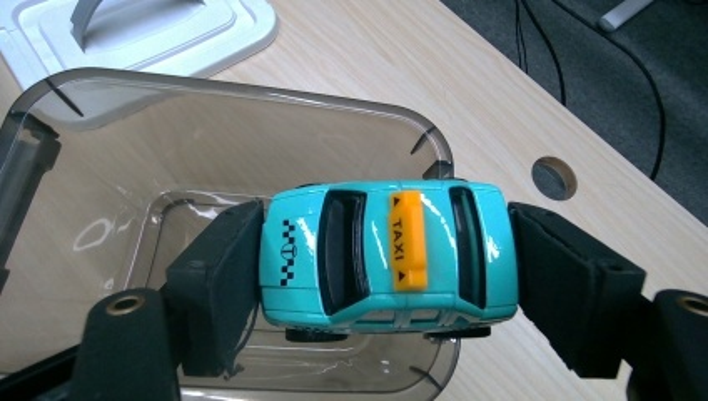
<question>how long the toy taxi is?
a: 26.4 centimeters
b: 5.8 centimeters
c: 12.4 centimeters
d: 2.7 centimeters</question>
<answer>b</answer>
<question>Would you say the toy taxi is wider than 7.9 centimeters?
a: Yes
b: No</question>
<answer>b</answer>
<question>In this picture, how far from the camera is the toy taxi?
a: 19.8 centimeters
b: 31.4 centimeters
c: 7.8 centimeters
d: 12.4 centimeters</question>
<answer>c</answer>
